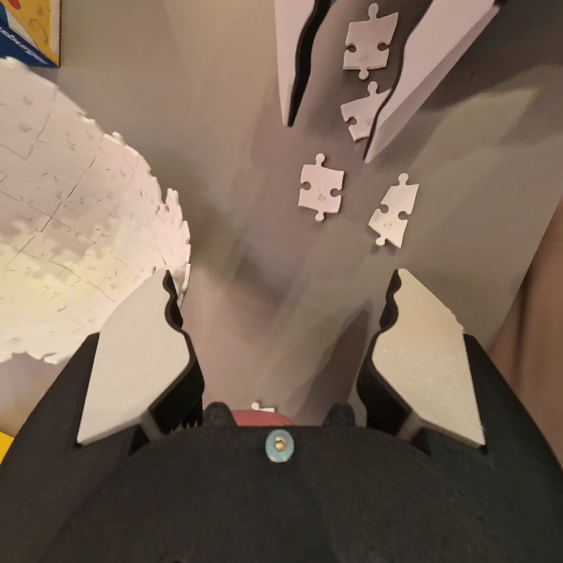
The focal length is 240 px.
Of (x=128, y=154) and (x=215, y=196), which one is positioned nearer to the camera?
(x=128, y=154)

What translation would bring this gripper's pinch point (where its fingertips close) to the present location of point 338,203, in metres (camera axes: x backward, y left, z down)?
(-0.013, -0.037, -0.041)

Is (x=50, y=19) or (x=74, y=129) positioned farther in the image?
(x=50, y=19)

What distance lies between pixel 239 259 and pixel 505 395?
14.5 cm

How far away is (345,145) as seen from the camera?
15.4cm

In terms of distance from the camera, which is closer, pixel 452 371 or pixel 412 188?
pixel 452 371

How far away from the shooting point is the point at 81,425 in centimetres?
5.6

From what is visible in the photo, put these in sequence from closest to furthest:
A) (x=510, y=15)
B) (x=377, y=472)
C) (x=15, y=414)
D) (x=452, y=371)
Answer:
(x=377, y=472), (x=452, y=371), (x=510, y=15), (x=15, y=414)

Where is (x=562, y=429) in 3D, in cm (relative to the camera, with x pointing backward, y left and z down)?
(-16.1, -19.2, 10.1)

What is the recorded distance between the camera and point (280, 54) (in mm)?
111

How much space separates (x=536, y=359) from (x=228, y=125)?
265 millimetres

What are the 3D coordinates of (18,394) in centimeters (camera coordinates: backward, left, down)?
(-19.5, 21.6, 9.3)

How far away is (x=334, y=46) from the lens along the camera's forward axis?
0.486 ft

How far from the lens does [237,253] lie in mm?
167

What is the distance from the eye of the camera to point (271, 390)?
0.574 ft

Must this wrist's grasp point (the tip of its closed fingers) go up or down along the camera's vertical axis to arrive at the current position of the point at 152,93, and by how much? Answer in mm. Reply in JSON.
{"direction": "up", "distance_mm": 118}

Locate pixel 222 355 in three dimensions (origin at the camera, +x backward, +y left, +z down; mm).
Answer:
(-176, 44, 55)

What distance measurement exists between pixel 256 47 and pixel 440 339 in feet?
0.65

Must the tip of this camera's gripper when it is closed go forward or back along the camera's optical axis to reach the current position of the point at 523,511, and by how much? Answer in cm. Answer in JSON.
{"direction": "back", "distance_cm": 9.9}

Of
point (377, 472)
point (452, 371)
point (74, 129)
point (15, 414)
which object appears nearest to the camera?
point (377, 472)

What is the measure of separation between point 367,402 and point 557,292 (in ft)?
0.61

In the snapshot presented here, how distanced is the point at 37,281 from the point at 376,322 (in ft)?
0.70

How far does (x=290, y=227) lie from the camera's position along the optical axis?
16.2 centimetres

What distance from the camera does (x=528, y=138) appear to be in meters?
0.14

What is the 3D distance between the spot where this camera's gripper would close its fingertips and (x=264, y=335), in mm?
58

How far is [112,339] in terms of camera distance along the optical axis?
3.06 inches

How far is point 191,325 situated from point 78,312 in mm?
66
